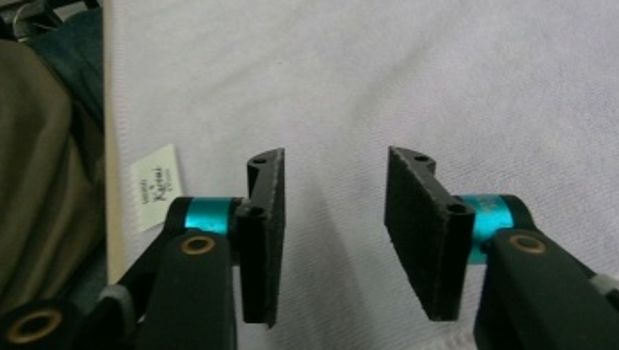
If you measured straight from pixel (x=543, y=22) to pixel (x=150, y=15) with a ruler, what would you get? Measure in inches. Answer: around 7.8 inches
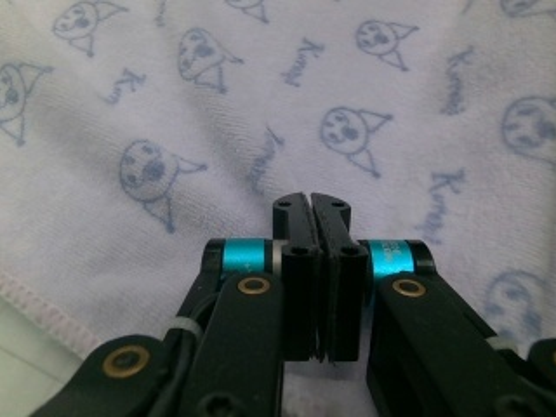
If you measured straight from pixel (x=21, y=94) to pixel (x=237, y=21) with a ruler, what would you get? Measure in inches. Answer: around 3.6 inches
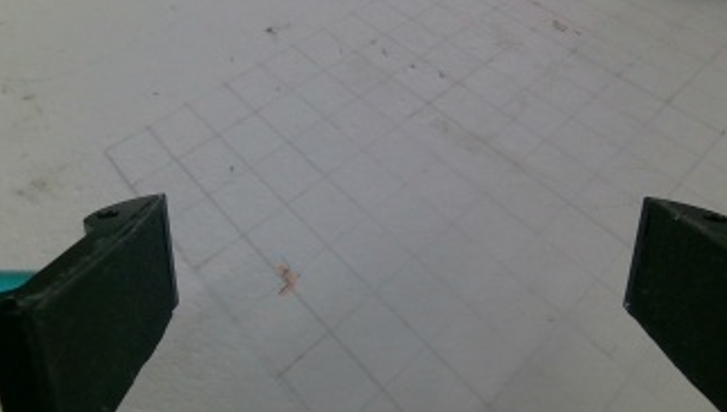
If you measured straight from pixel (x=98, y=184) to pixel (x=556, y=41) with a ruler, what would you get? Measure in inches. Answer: around 8.6 inches
